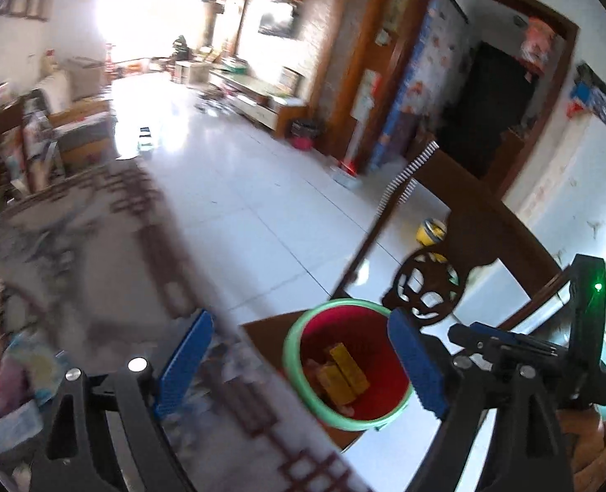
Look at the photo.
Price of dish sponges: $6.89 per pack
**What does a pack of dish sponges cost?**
$6.89 per pack

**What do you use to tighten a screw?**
A screwdriver

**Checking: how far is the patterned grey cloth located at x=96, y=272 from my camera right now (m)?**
0.29 metres

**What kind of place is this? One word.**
Home

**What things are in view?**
A patterned table, a wooden chair holding a red and green basin with yellow items in it, a sofa, a low cabinet and a gripper with blue pads are in view.

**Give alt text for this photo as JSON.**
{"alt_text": "A gripper with blue pads near a basin on a wooden chair, beside a patterned table in a tiled room"}

